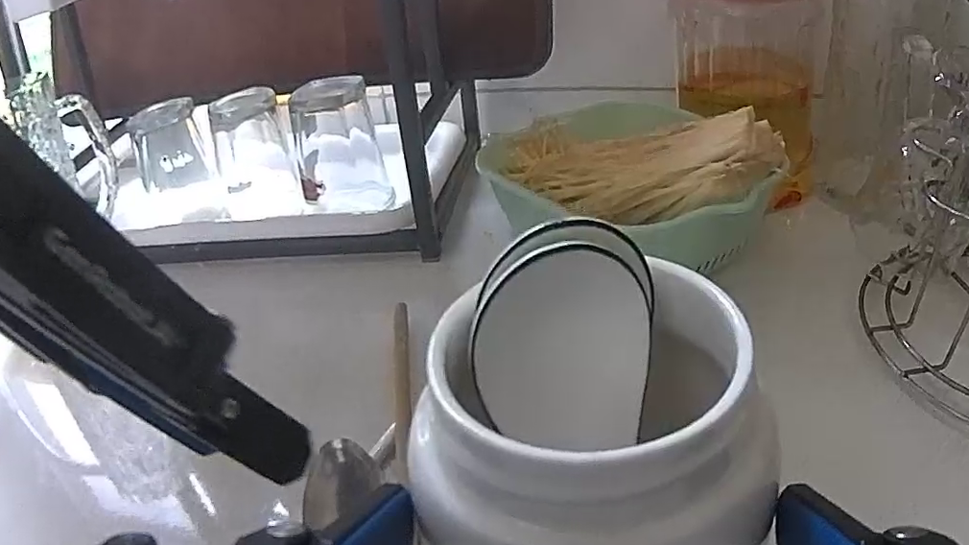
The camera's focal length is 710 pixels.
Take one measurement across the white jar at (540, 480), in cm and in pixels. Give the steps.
Actual span ≈ 6.8 cm
Edge pixels: (410, 488), (778, 466)
Span in the image = √((778 − 410)² + (488 − 466)²) = 369 px
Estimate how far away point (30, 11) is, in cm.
31.2
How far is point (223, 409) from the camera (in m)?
0.154
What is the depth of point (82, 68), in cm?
40.0
